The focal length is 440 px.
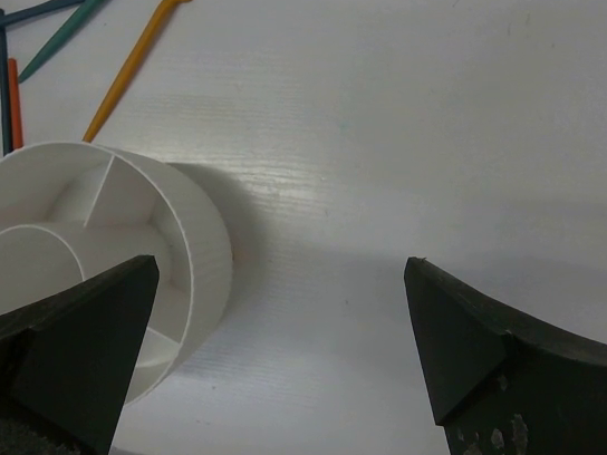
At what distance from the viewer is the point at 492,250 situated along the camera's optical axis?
0.933ft

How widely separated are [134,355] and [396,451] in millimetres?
232

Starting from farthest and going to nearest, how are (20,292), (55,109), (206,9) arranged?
(55,109) > (206,9) > (20,292)

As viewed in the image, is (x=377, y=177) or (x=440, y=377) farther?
(x=377, y=177)

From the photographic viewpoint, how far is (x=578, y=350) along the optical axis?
0.071m

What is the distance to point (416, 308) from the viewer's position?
135 millimetres

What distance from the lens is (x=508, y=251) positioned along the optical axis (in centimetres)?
28.3

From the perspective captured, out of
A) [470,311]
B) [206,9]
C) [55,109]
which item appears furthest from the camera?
[55,109]

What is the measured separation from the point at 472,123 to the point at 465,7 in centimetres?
7.6

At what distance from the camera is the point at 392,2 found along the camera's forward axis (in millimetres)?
286

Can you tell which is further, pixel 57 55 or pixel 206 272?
pixel 57 55

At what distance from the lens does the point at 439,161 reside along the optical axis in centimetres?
28.6

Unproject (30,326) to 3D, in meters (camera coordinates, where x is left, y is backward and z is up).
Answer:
(0.055, -0.087, -0.020)

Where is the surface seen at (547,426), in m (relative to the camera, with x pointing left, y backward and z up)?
(-0.034, -0.062, -0.028)

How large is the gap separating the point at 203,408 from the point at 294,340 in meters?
0.085

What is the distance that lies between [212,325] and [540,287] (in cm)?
20.8

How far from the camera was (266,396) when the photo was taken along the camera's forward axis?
31.2 cm

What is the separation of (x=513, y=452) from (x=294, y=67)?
0.889ft

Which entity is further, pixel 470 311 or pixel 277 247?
pixel 277 247

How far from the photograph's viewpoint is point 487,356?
0.082m

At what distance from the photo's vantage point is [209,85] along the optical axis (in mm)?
306

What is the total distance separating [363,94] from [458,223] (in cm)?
10.6

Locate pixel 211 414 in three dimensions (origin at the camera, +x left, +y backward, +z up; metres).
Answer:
(0.067, -0.319, -0.135)
